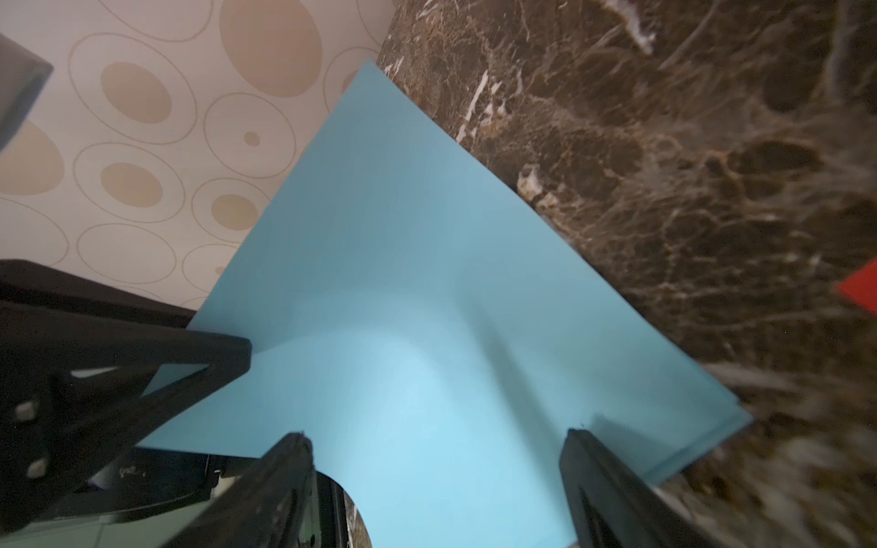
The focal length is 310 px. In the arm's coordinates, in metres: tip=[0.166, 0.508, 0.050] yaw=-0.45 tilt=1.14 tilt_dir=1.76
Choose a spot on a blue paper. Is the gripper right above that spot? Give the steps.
Blue paper: pixel (443, 339)
Spot straight below the gripper: (513, 439)
Offset right in the image ≈ -0.037 m
Offset up in the image ≈ 0.039 m
Image right, in the arm's axes = (cos(yaw), sin(yaw)) = (cos(-0.45), sin(-0.45)) = (0.900, -0.435)
Image up, in the arm's axes = (-sin(yaw), cos(yaw)) = (0.435, 0.900)
Move = offset right × image right + offset up × image up = -0.037 × (0.900, -0.435) + 0.039 × (0.435, 0.900) = (-0.016, 0.051) m
New position = tip + move = (0.166, 0.508) + (-0.016, 0.051) = (0.150, 0.559) m
Distance to move = √((-0.016)² + 0.051²) = 0.053 m
Lined up (within 0.02 m)? 0.053 ≥ 0.02, so no
